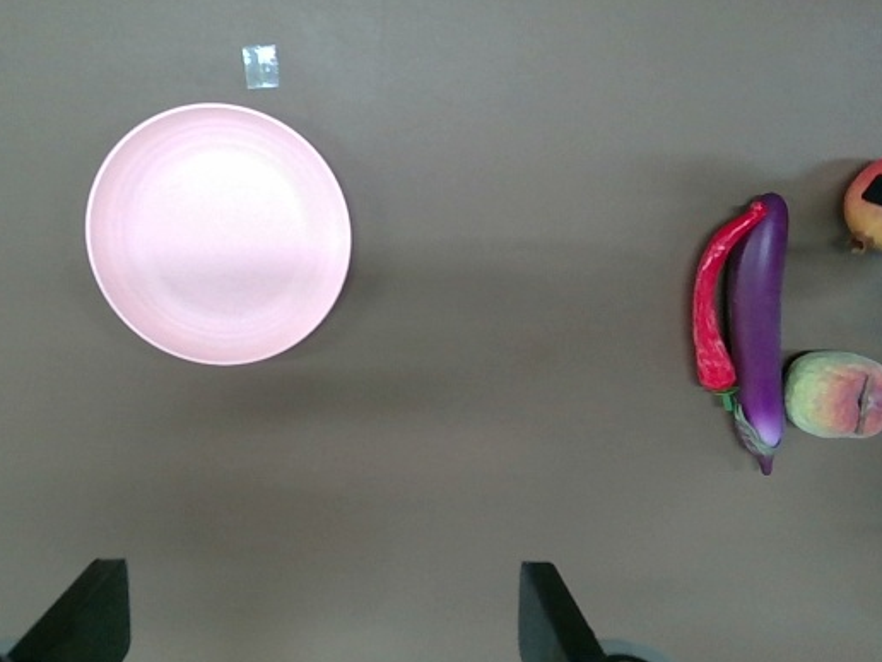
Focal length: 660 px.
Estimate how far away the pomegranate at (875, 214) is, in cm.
52.7
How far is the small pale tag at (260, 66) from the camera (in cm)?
48.0
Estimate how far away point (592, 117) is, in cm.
51.8
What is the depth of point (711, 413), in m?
0.591
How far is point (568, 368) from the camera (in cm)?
57.1
